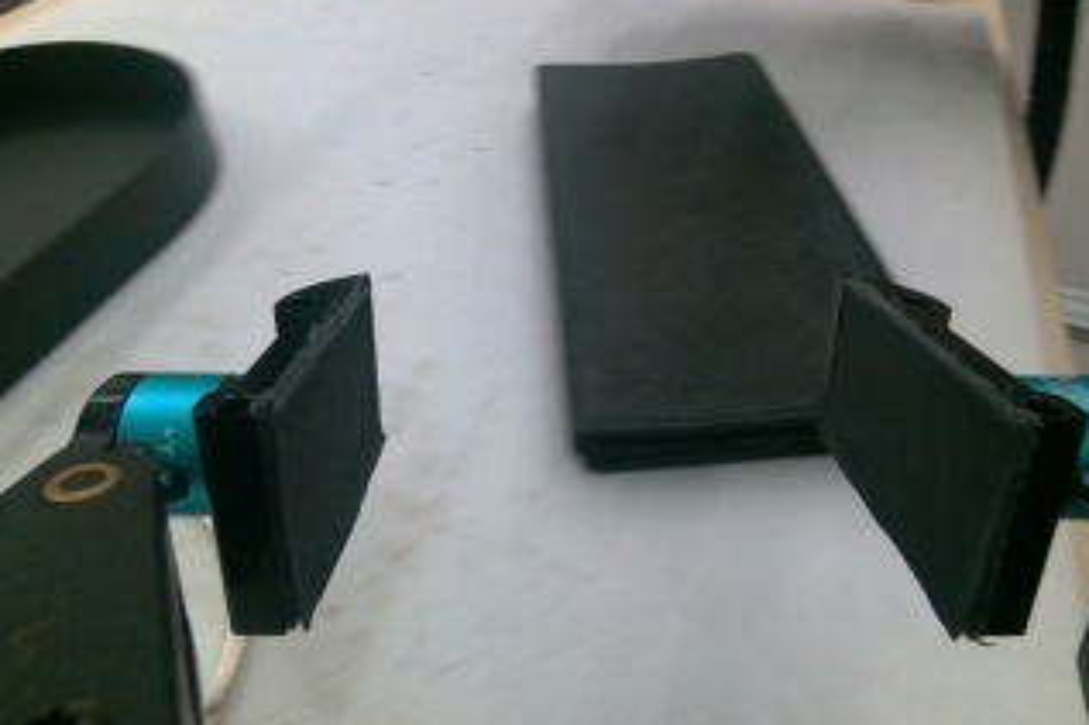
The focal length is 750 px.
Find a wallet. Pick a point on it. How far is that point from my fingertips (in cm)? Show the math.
Where the fingertips would meet: pixel (599, 368), depth ≈ 11.4 cm
Wallet: pixel (709, 242), depth ≈ 22.4 cm
Forward = object depth - fingertip depth = 22.4 - 11.4 = 11.0 cm
Right of the fingertips ≈ 4.2 cm
Down from the fingertips ≈ -3.1 cm
Distance = √(forward² + right² + down²) = √(11.0² + 4.2² + (-3.1)²) = 12.2 cm
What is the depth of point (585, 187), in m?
0.248
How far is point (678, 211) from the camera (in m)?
0.236
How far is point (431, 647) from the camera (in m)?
0.159
